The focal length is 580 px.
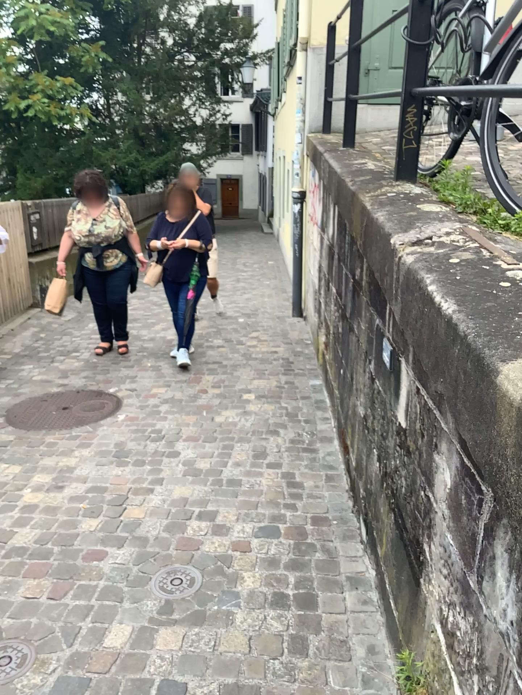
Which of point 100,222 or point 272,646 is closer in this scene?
point 272,646

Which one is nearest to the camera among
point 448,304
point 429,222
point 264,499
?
point 448,304

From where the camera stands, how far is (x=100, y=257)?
188 inches

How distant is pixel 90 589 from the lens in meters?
2.09

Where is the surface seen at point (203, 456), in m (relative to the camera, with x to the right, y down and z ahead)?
(-0.30, 0.63, 3.13)

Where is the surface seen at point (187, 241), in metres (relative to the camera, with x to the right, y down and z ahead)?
(-0.57, -0.77, 4.57)

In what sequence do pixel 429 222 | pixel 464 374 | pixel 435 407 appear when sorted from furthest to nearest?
pixel 429 222 > pixel 435 407 > pixel 464 374

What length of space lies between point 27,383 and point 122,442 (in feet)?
4.99

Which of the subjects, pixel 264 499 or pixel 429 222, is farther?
pixel 264 499

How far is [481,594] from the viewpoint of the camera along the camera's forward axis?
3.35ft

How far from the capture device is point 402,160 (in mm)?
2104

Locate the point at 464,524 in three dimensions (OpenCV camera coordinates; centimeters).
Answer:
(39, 35, 112)

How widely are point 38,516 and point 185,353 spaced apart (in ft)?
7.16

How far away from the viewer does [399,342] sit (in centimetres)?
127

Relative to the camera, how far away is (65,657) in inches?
70.3

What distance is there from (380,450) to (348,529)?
755 millimetres

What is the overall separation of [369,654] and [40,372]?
12.0 feet

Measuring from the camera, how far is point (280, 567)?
2.19 m

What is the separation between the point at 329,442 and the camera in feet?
10.8

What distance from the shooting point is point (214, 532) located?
2.43 metres

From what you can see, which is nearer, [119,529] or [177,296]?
[119,529]

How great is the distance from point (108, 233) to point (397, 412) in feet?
11.9

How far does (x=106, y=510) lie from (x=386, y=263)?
1.83m
